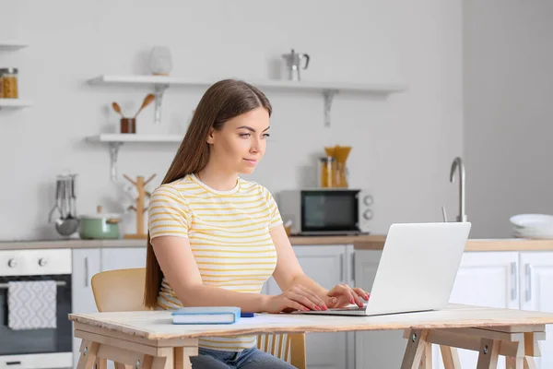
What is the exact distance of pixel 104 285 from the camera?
2.39 meters

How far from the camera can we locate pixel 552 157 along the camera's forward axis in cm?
496

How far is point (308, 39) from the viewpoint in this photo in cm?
536

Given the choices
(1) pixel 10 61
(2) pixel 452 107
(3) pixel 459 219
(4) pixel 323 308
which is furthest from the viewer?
(2) pixel 452 107

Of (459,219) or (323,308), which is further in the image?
(459,219)

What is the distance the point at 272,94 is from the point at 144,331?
3695 millimetres

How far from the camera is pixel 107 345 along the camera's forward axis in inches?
75.4

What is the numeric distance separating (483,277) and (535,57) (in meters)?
2.00

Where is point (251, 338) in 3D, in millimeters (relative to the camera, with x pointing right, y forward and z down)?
(-60, 2188, 362)

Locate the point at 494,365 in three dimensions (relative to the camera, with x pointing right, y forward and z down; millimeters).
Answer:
(491, 2088, 408)

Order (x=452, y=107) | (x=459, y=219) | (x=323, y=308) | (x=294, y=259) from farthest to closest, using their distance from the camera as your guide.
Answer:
1. (x=452, y=107)
2. (x=459, y=219)
3. (x=294, y=259)
4. (x=323, y=308)

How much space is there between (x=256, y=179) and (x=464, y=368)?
2.05 m

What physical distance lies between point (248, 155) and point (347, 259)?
2.60 meters

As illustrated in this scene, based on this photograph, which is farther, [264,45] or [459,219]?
[264,45]

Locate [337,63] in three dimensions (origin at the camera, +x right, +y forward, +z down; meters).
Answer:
(0.36, 5.43, -0.71)

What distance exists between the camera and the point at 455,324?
1856mm

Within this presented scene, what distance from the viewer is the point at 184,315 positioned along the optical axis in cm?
176

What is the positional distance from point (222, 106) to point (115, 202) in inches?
111

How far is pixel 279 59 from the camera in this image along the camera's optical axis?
527 centimetres

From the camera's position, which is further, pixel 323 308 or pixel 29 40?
pixel 29 40

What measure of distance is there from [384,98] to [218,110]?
3.40 m

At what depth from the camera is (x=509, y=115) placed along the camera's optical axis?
207 inches

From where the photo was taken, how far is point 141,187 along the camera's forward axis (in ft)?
15.9
